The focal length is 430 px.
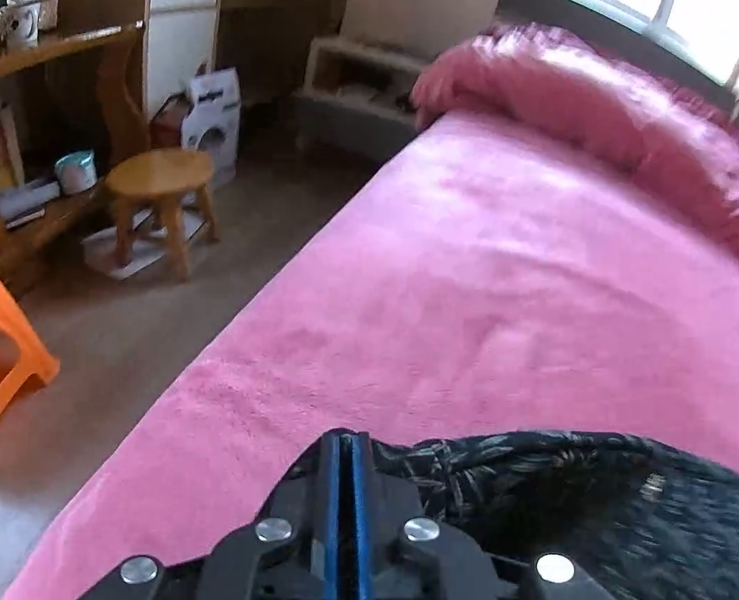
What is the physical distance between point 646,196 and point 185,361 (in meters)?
0.92

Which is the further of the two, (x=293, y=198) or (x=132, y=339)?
(x=293, y=198)

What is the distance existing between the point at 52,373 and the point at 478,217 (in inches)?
30.31

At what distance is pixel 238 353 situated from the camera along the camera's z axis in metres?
0.23

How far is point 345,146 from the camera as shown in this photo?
4.679 ft

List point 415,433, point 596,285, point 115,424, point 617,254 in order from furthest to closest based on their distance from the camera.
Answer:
point 115,424 → point 617,254 → point 596,285 → point 415,433

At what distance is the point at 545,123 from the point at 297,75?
1.07m

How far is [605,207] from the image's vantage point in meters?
0.53

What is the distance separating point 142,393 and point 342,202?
84.5cm

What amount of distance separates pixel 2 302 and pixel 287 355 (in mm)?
598

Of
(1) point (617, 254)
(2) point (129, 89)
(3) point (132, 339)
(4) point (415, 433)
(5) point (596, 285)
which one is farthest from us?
(2) point (129, 89)

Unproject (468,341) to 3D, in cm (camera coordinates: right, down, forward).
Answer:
(6.3, 2.6, 26.8)

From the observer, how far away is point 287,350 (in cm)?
23.8

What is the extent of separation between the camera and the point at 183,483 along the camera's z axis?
168 millimetres

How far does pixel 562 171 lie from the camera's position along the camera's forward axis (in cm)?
59.0

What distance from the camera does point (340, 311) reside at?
0.27 meters

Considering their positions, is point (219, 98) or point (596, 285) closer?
point (596, 285)

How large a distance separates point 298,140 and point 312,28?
49.2 centimetres

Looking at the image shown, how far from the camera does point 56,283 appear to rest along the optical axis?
817mm

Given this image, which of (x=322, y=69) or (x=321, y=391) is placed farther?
(x=322, y=69)

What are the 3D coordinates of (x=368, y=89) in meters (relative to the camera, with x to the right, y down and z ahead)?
(0.006, -0.756, 1.417)

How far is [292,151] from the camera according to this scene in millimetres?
1523

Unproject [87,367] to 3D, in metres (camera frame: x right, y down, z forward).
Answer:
(-0.534, 0.118, 0.686)
